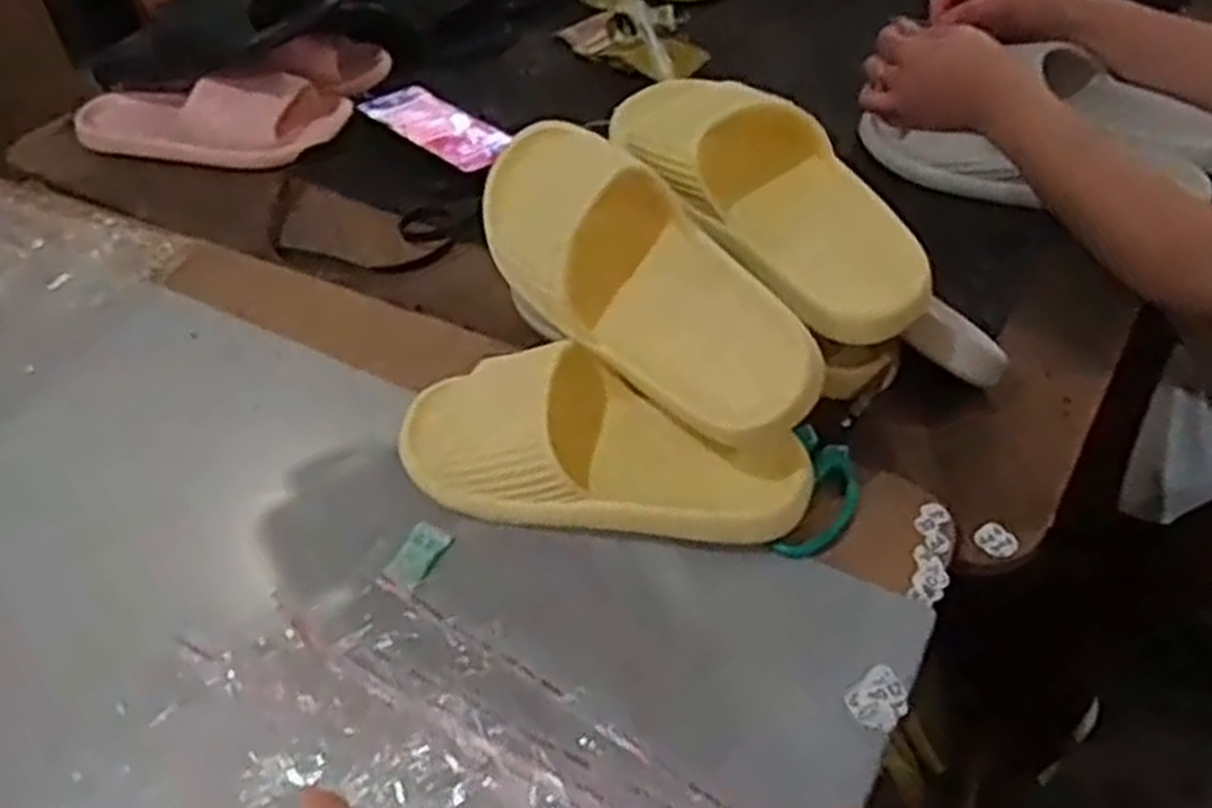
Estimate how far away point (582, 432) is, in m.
0.55
